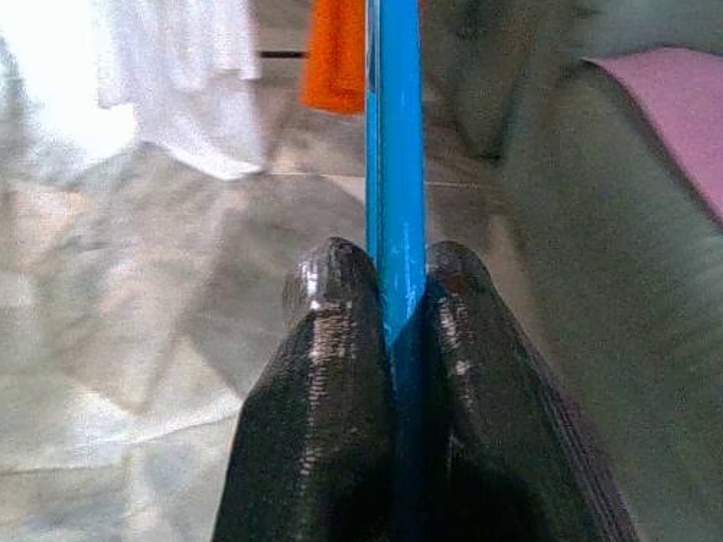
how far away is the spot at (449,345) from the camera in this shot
2.7 in.

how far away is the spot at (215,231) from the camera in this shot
42.4 in.

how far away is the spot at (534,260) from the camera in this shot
35.9 in.

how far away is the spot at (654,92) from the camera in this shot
27.5 in.

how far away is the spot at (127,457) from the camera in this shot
32.1 in.

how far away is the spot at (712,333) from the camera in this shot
21.9 in.

